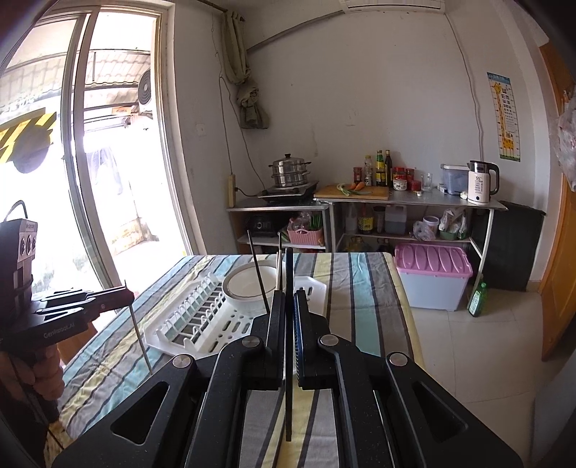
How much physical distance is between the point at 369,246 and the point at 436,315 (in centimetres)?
73.4

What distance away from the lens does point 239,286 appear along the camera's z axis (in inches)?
18.61

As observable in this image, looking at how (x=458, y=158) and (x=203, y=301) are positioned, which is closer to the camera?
(x=203, y=301)

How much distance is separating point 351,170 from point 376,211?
356mm

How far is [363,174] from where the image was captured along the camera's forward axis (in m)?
1.49

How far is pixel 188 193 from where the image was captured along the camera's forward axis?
1271 mm

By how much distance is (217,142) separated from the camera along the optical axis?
4.550 feet

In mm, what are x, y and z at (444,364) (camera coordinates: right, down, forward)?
(824, 641, 797)

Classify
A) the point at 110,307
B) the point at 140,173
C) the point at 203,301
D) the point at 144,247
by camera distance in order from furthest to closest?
the point at 144,247, the point at 140,173, the point at 203,301, the point at 110,307

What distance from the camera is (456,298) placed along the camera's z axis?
41.50 inches

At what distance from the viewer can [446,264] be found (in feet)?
3.62

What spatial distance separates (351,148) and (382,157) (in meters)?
0.24

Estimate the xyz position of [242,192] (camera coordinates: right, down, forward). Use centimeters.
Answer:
(-33.9, -38.0, 167.7)

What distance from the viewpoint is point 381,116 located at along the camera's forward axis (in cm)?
128.1

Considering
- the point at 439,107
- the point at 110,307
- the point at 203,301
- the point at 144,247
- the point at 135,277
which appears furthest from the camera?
the point at 144,247

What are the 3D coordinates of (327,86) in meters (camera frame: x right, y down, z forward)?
(0.307, -1.159, 1.348)

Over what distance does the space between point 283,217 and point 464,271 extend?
1284 millimetres

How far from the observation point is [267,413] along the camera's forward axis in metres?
0.25

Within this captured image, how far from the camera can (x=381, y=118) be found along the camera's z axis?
4.222ft

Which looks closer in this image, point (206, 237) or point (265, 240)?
point (206, 237)

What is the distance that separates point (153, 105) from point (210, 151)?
0.56 meters

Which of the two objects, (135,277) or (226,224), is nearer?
(226,224)

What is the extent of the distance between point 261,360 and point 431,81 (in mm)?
1810
